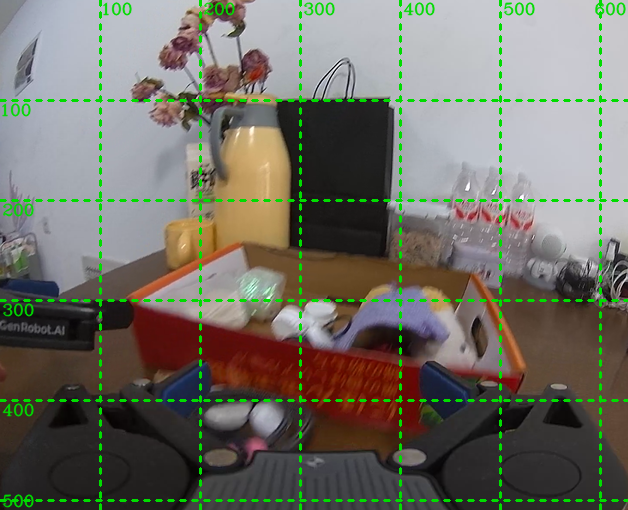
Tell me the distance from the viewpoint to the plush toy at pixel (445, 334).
That's 248 mm.
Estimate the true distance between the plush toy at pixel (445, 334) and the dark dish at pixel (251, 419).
About 171 mm.
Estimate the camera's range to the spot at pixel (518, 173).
The camera is 578 mm from the spot at pixel (518, 173).
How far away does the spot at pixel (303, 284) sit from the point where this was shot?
Approximately 451 mm.
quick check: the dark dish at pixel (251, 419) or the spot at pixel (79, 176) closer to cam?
The dark dish at pixel (251, 419), I think.
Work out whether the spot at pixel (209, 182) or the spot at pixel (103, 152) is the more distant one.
The farther one is the spot at pixel (103, 152).
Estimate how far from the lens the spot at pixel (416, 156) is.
About 658 mm.
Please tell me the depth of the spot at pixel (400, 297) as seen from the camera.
304 mm.
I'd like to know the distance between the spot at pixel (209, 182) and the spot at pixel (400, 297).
They're about 507 mm apart.
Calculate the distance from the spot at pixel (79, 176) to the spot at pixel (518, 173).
Estimated: 1494 mm.
